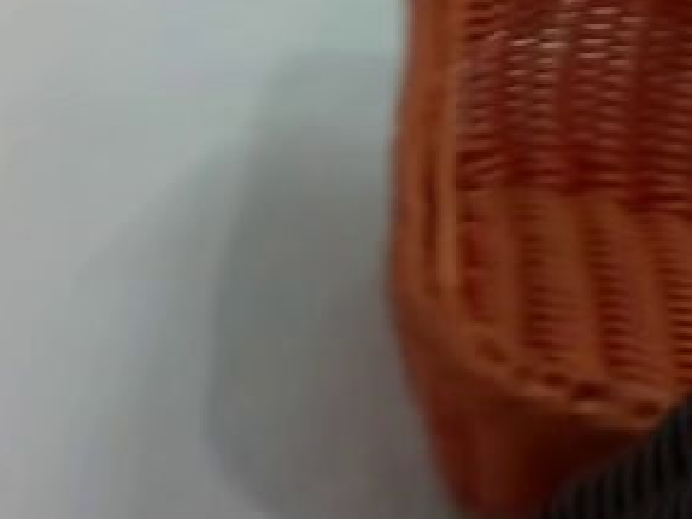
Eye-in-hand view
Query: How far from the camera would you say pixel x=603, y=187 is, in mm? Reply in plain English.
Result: The depth is 541 millimetres.
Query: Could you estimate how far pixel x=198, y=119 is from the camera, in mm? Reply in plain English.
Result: Pixel x=198, y=119 sits about 530 millimetres away.
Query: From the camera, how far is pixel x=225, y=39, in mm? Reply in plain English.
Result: I'd say 563 millimetres.
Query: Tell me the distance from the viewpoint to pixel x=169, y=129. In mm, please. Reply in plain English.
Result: That's 521 millimetres.
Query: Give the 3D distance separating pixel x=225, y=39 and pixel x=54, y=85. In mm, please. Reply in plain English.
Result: Around 74 millimetres, point to point.
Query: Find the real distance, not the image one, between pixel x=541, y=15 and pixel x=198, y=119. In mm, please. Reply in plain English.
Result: About 127 millimetres.
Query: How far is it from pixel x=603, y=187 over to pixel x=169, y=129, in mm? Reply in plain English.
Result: I'd say 159 millimetres.
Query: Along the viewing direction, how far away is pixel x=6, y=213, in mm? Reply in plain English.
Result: Looks like 474 millimetres.
